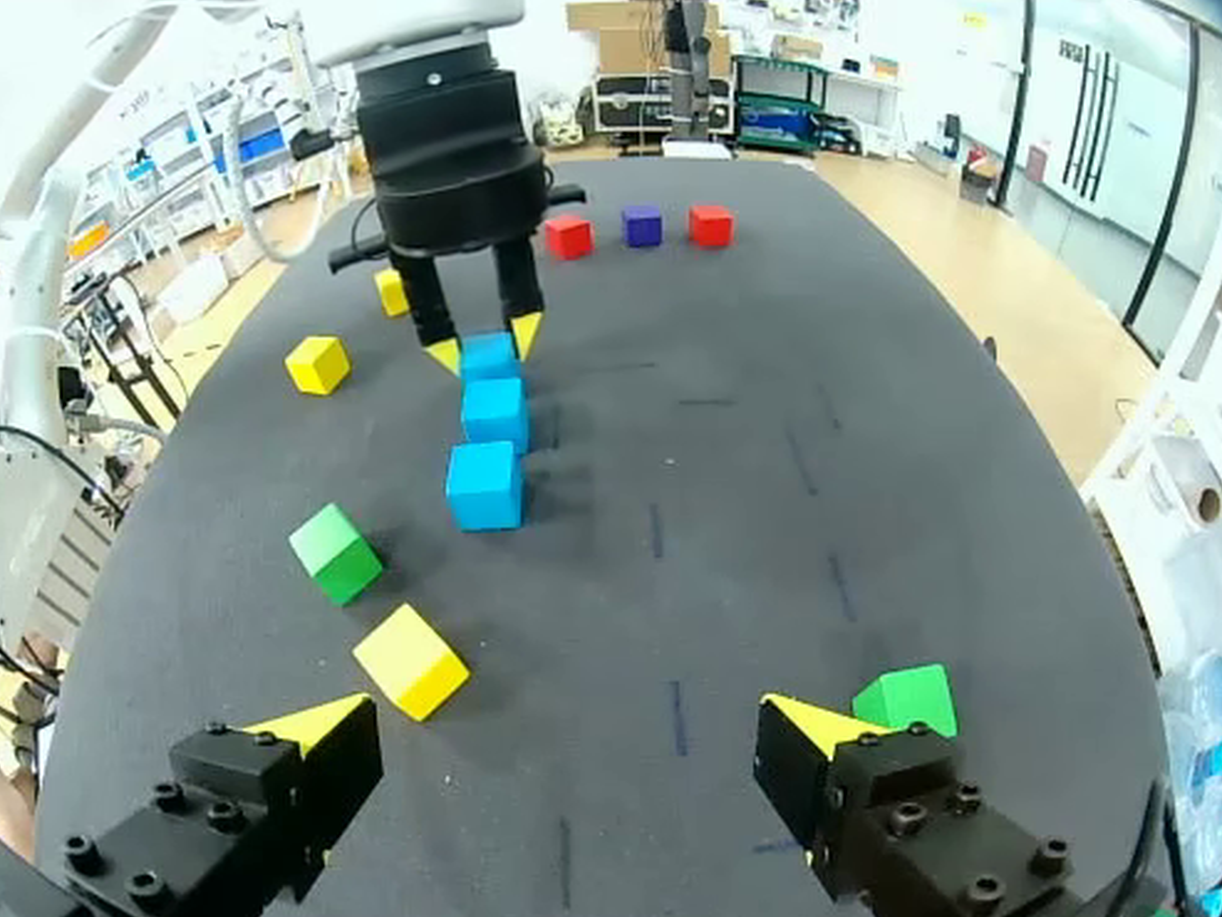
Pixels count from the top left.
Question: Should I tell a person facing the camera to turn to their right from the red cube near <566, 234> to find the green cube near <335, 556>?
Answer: Yes.

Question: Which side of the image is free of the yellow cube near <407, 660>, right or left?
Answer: Right.

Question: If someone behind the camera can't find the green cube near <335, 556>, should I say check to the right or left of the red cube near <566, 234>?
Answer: Left.

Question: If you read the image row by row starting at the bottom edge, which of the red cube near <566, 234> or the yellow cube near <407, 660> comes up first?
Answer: The yellow cube.

